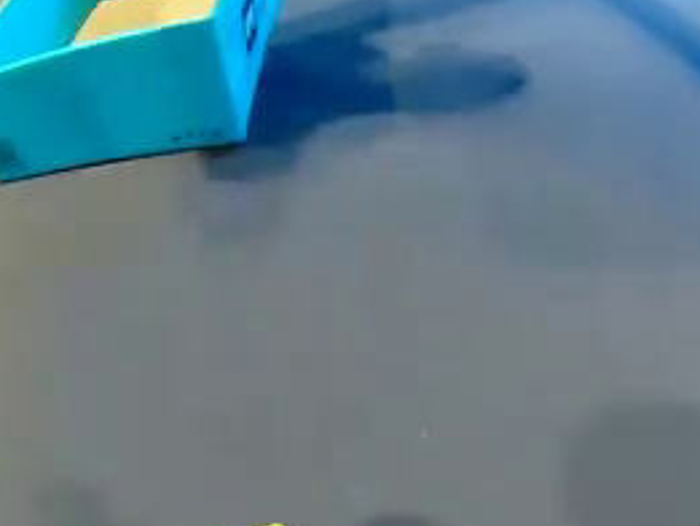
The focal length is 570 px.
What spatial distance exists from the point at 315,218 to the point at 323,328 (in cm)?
10.2

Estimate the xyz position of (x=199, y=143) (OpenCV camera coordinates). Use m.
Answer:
(-0.148, -0.114, 0.526)

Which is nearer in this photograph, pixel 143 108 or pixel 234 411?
pixel 234 411

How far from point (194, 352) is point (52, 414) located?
13.2 centimetres

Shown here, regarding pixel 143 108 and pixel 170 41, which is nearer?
pixel 170 41

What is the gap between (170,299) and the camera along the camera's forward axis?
0.44 metres

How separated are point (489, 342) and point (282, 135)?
0.28 metres

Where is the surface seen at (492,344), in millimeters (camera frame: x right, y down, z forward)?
(101, 58, 393)

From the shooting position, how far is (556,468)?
33.7 centimetres

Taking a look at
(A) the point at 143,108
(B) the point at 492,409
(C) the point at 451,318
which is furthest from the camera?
(A) the point at 143,108

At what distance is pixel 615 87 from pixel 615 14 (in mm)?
175

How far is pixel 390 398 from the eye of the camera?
0.38m

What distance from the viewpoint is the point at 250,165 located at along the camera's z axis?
0.51 meters

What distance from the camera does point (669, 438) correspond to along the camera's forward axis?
337 mm

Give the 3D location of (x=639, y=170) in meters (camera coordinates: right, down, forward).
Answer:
(0.268, -0.094, 0.482)

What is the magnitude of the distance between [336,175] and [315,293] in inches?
4.72

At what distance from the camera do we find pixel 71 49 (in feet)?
1.38

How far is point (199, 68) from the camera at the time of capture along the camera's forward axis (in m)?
0.45

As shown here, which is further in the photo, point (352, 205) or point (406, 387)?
point (352, 205)

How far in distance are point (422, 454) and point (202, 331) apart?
18.7cm

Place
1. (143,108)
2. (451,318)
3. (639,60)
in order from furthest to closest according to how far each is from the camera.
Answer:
(639,60) > (143,108) > (451,318)

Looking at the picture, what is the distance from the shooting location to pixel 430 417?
36.7 cm

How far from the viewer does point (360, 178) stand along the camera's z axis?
492 mm
